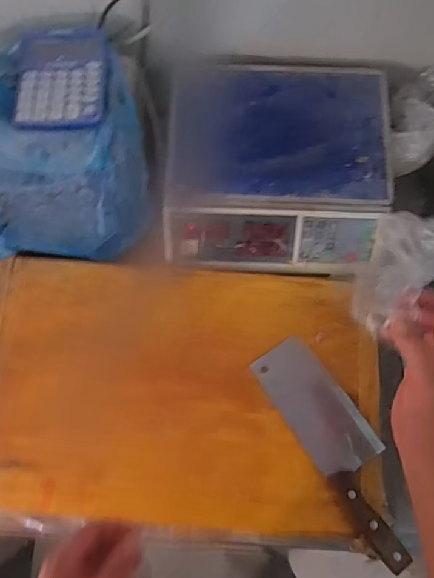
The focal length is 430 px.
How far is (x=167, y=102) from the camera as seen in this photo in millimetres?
658

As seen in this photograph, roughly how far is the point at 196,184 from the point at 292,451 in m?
0.398

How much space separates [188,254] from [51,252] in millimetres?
203

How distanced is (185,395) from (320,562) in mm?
763

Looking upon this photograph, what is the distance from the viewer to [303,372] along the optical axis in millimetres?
617

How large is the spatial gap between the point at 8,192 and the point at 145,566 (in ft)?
3.882

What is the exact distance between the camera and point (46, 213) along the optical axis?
0.622 metres

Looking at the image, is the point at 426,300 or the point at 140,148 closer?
the point at 426,300

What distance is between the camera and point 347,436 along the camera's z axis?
59.5 centimetres

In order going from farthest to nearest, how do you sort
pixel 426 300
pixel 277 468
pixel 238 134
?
pixel 238 134, pixel 277 468, pixel 426 300

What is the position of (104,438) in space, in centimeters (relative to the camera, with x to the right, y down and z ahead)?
(-15.8, 21.1, 60.4)

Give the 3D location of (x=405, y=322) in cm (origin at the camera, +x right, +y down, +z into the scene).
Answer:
(17.7, 3.1, 40.4)

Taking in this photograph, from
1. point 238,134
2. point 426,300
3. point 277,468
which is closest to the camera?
point 426,300

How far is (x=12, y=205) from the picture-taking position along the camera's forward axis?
2.036ft

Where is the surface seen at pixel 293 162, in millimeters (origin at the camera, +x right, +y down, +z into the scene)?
(112, -184, 627)

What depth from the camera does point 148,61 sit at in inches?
27.30

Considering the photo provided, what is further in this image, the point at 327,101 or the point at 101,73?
the point at 327,101

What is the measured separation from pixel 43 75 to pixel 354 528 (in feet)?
2.411

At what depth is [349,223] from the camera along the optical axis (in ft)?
2.089

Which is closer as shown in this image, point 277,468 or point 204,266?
point 277,468

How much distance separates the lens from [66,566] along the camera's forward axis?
39.8 centimetres

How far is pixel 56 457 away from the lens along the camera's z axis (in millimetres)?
595

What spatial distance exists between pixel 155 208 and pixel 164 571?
117.1 centimetres
